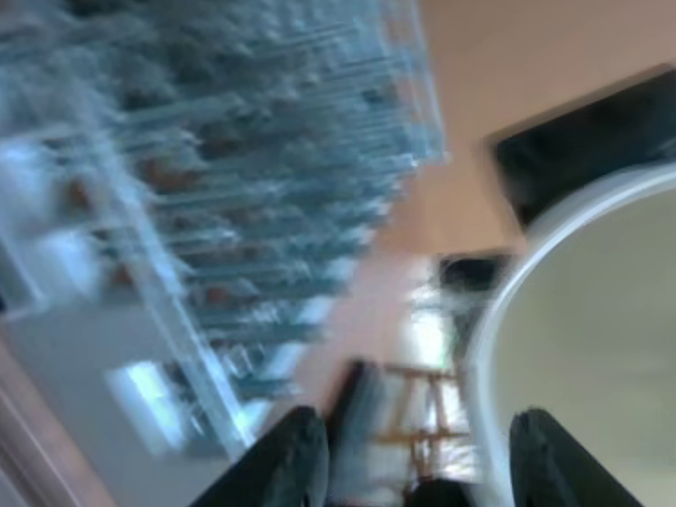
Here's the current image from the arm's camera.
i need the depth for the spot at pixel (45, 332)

It's 28.8 centimeters away.

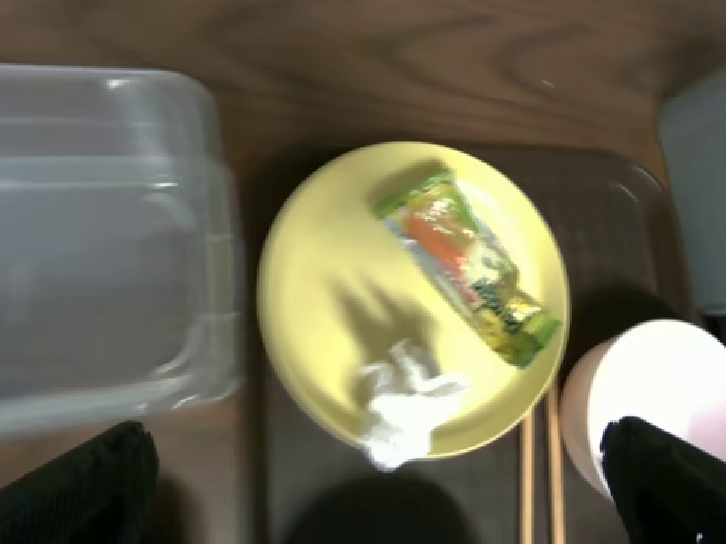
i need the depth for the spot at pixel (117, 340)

It's 26.3 centimeters away.

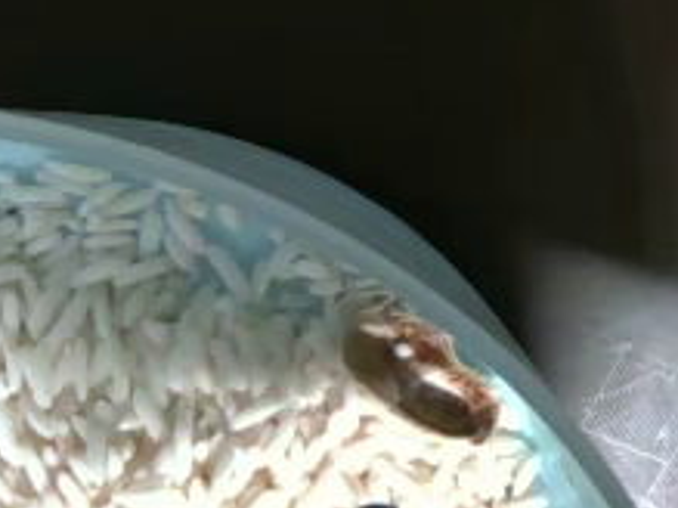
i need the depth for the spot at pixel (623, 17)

It's 10.7 centimeters away.

